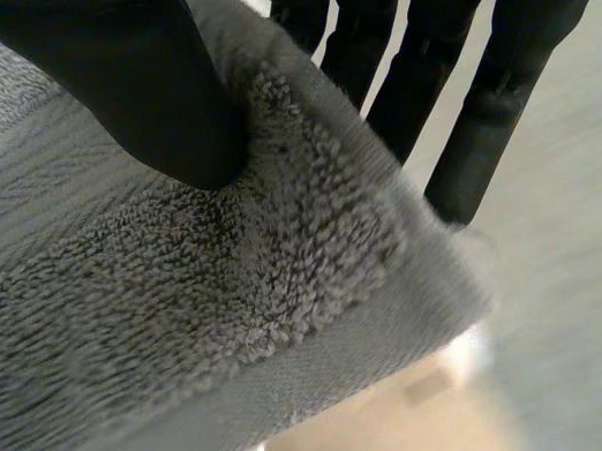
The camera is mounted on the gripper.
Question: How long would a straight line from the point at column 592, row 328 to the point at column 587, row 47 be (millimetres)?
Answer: ~324mm

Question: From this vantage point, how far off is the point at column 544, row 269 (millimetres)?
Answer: ~550mm

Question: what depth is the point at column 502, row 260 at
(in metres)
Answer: ~0.571m

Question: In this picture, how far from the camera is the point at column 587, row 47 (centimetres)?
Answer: ~46.6cm

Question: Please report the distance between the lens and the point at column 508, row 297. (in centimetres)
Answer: ~58.1cm

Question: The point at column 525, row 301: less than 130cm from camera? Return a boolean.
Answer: true

